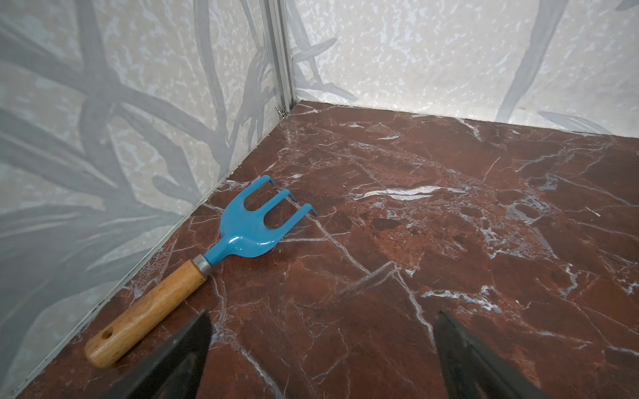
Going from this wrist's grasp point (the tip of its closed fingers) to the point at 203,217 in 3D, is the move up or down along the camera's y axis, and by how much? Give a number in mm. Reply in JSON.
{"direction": "up", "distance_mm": 31}

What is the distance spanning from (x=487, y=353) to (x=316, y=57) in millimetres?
460

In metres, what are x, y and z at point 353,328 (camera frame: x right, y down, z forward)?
(0.026, 0.091, 0.167)

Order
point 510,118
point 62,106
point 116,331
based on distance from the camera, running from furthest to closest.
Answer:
1. point 510,118
2. point 62,106
3. point 116,331

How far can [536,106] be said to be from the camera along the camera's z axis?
34.4cm

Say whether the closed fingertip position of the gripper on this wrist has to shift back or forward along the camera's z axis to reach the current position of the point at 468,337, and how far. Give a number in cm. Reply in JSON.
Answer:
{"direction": "back", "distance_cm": 2.1}

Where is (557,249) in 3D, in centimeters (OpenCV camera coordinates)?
(21.1, 4.2, 19.8)

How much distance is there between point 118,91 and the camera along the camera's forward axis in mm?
227

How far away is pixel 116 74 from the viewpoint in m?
0.22

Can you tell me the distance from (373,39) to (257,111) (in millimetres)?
234

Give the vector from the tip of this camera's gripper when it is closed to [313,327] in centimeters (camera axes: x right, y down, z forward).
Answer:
(-0.3, 4.0, 7.6)

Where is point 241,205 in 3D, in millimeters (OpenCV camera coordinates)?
(-78, 7, 227)

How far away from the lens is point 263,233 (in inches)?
8.19

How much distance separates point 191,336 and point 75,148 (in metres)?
0.23

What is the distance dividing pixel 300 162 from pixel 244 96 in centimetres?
17.4

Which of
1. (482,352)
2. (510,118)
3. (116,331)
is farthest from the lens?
(510,118)

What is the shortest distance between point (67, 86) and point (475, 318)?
377mm

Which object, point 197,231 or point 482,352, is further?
point 197,231

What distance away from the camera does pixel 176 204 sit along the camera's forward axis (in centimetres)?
30.9

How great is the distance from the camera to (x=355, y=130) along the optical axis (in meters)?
0.35

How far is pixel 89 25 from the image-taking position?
0.20 meters

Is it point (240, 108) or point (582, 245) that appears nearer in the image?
point (582, 245)

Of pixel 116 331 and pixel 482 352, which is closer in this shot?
pixel 482 352

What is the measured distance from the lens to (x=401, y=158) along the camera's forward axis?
0.984 feet

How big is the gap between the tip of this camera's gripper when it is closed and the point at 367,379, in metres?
0.09

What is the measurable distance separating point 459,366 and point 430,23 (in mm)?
408

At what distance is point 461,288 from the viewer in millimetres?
181
